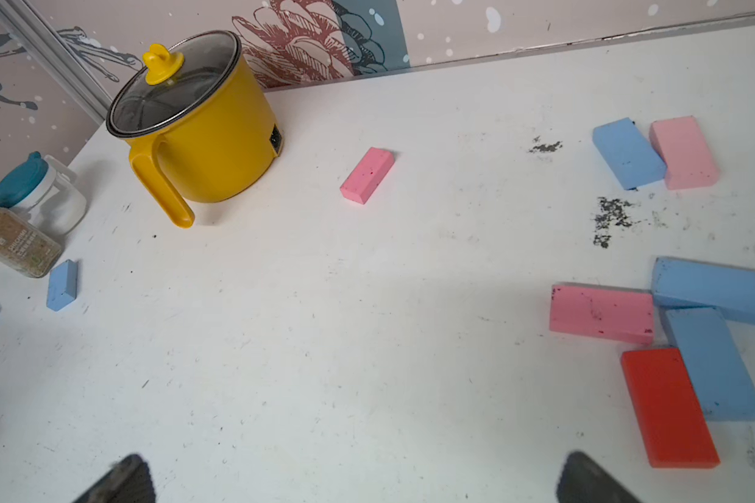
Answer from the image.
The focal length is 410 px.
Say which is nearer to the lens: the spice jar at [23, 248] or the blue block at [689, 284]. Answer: The blue block
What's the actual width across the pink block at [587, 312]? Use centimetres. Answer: 3.2 centimetres
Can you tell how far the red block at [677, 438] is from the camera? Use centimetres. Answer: 22.8 centimetres
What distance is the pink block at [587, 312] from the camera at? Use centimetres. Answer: 28.0 centimetres
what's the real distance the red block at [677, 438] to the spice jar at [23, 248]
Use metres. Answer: 0.684 metres
